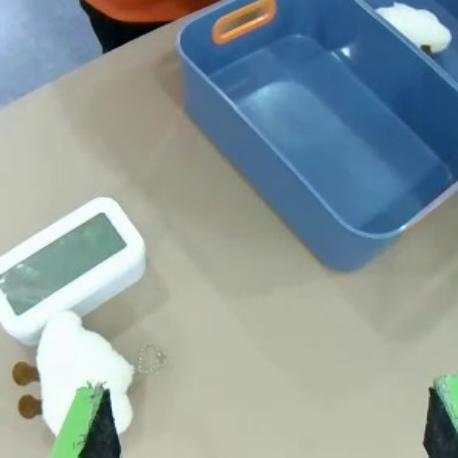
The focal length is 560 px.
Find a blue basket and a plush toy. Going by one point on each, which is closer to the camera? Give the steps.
Blue basket: pixel (326, 109), depth ≈ 58.9 cm
Plush toy: pixel (75, 357), depth ≈ 40.5 cm
Compare the depths: 40.5 < 58.9
Answer: plush toy
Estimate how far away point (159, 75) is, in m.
0.59
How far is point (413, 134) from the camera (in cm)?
59.0
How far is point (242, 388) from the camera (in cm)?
46.5
